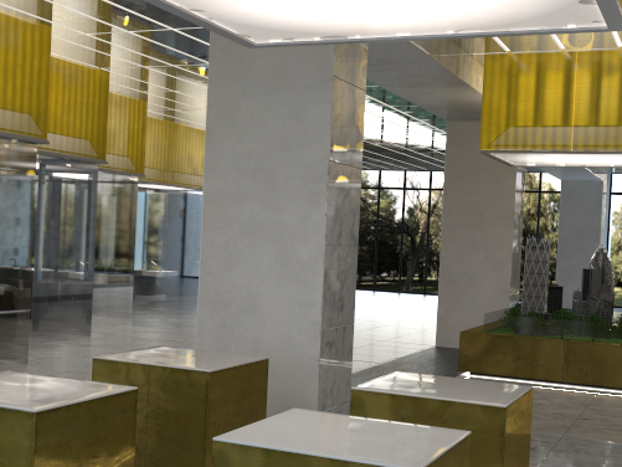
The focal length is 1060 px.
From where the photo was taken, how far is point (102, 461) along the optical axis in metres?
8.03

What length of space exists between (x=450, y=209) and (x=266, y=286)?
45.5 feet

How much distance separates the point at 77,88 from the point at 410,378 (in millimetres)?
13552

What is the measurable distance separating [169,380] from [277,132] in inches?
161

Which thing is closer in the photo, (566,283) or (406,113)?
(406,113)

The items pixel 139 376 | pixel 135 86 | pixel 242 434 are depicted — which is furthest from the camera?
pixel 135 86

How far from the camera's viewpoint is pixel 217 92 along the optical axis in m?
13.3

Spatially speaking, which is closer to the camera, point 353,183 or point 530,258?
point 353,183

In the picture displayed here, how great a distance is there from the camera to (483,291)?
26082 mm

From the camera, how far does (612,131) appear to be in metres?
19.6

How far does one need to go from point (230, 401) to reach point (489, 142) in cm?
1102

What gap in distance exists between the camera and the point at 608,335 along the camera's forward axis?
794 inches

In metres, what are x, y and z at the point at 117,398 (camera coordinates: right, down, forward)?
(-1.52, 1.30, 8.22)

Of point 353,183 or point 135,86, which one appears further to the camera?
point 135,86

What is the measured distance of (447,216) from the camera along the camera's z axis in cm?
2637

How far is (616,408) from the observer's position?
1794 centimetres

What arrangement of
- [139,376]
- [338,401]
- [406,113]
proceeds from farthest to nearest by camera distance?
[406,113] → [338,401] → [139,376]

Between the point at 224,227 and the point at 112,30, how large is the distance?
655 centimetres

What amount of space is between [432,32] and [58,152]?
13696 mm

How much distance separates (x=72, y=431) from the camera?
24.9 feet

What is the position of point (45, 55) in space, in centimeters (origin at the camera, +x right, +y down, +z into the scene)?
(-455, -309, 1788)

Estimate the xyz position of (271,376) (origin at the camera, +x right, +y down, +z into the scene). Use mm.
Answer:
(-504, 1743, 13015)

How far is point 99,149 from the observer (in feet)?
75.1
